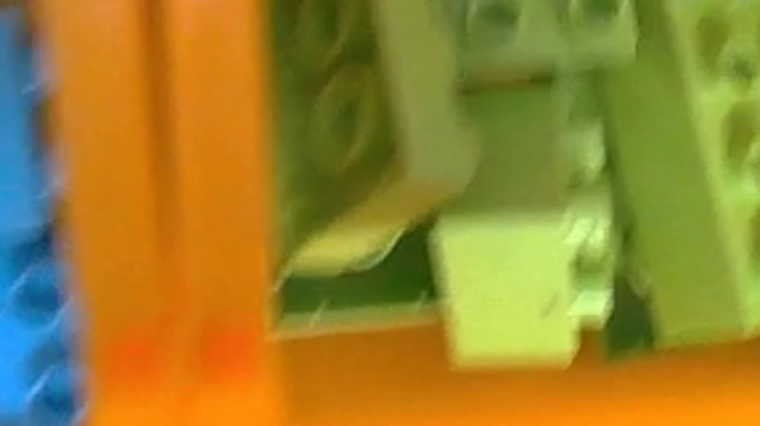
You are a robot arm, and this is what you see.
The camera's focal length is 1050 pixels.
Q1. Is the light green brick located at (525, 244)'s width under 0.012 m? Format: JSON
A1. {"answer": false}

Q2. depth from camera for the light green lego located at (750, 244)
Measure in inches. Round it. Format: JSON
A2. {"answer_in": 6}

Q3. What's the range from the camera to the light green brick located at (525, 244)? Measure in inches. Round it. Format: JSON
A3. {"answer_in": 6}

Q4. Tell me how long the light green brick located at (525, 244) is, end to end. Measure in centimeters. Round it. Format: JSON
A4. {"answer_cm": 4}

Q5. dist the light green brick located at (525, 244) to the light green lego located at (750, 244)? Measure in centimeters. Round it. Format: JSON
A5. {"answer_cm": 4}

